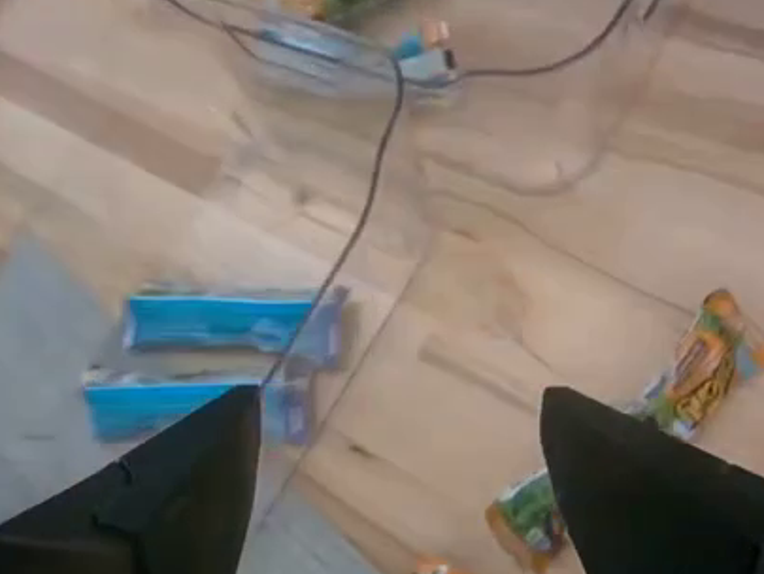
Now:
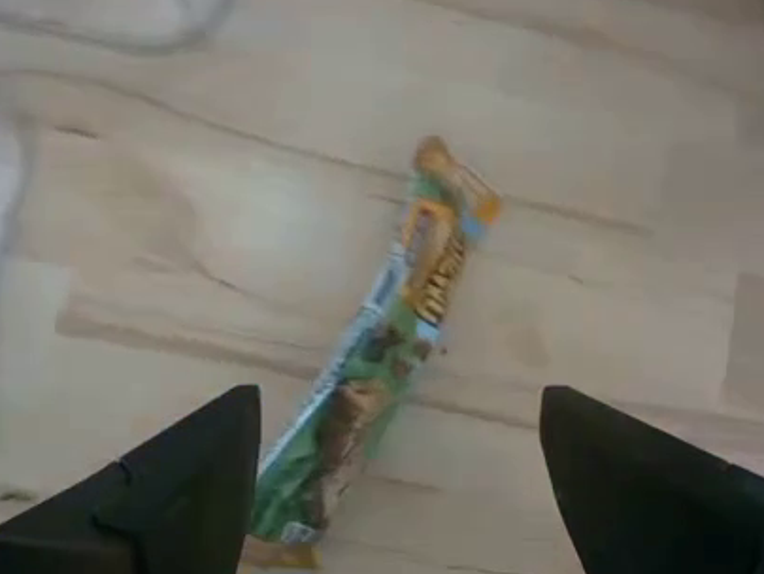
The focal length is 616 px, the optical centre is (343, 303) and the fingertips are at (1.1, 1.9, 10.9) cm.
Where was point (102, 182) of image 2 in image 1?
[473, 269]
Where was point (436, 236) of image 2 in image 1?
[706, 360]
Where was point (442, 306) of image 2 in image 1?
[699, 415]
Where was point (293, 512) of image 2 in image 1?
[540, 522]
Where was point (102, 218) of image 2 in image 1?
[467, 293]
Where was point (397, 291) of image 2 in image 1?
[663, 392]
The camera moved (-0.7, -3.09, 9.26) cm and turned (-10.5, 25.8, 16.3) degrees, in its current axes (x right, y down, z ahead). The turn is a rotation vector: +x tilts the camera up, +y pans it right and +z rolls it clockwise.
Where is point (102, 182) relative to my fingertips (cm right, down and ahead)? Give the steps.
Same point in image 1: (473, 269)
Lens distortion: small
With the camera's turn undone = (473, 269) rotated by (10.5, -25.8, -16.3) degrees = (161, 156)
Shift in x = 161 - 102 = 59 px
Pixels from centre = 161 - 343 = -182 px
Depth = (focal length * move right - pixels from centre * move ahead) / shift = (616 * (-0.7) - (-182) * 9.26) / 59 = (-431.2 - (-1685.32)) / 59 = 1254.12 / 59 = 21.3 cm
Right of the camera = (x - centre x) * depth / focal length = (102 - 343) * 21.3 / 616 = -8.3 cm
Down from the camera = (y - centre y) * depth / focal length = (182 - 303) * 21.3 / 616 = -4.2 cm
Offset = (right, down, depth) - fingertips = (-8.3, -4.2, 21.3) - (1.1, 1.9, 10.9) = (-9.4, -6.1, 10.4) cm
Would the fingertips close on that exact spot? no
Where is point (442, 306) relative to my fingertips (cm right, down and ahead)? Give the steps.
Same point in image 1: (699, 415)
Lens distortion: small
With the camera's turn undone = (699, 415) rotated by (10.5, -25.8, -16.3) degrees = (390, 240)
Shift in y = 240 - 306 = -66 px
Pixels from centre = 240 - 303 = -63 px
Depth = (focal length * move down - pixels from centre * move ahead) / shift = (616 * (-3.09) - (-63) * 9.26) / (-66) = (-1903.44 - (-583.38)) / (-66) = -1320.06 / (-66) = 20.0 cm
Right of the camera = (x - centre x) * depth / focal length = (442 - 343) * 20.0 / 616 = 3.2 cm
Down from the camera = (y - centre y) * depth / focal length = (306 - 303) * 20.0 / 616 = 0.1 cm
Offset = (right, down, depth) - fingertips = (3.2, 0.1, 20.0) - (1.1, 1.9, 10.9) = (2.1, -1.8, 9.1) cm
Would the fingertips close on that exact spot? no
